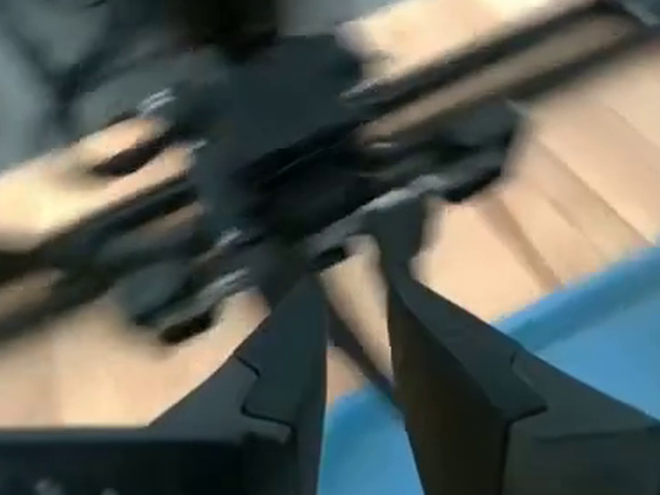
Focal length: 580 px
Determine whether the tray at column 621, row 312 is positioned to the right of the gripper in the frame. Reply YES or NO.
YES.
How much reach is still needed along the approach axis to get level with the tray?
About 21cm.
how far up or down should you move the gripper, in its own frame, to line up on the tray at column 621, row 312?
Down: 13cm.
